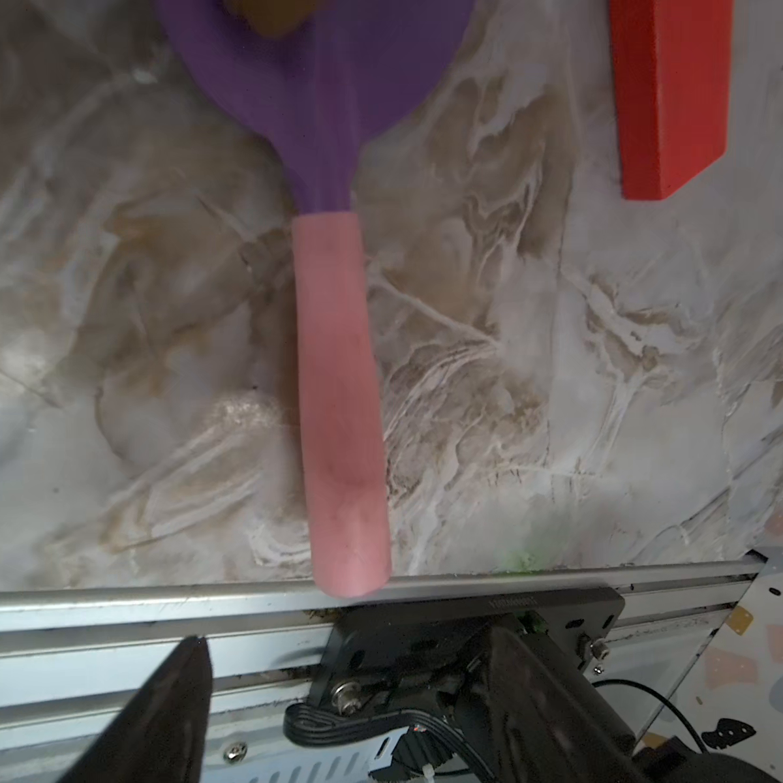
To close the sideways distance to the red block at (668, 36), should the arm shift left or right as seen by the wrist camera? Right.
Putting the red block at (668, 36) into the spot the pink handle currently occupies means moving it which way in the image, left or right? Left.
